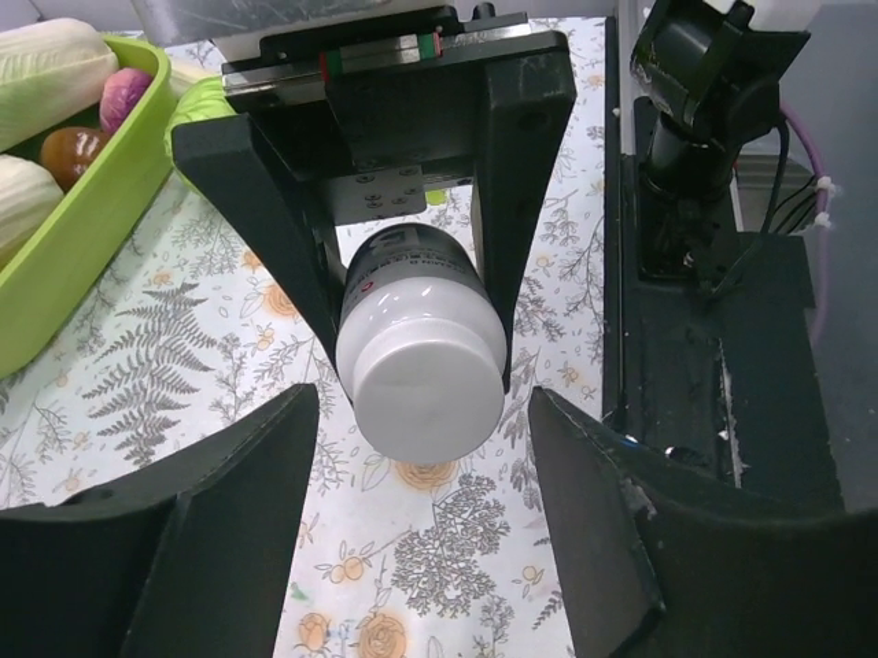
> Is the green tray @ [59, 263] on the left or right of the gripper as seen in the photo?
left
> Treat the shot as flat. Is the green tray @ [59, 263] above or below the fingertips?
Above.
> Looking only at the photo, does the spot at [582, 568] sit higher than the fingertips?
No.
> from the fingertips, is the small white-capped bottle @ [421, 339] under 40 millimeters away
Yes.
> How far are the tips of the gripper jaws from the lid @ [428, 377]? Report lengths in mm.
17
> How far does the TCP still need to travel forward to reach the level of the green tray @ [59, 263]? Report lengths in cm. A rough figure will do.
21
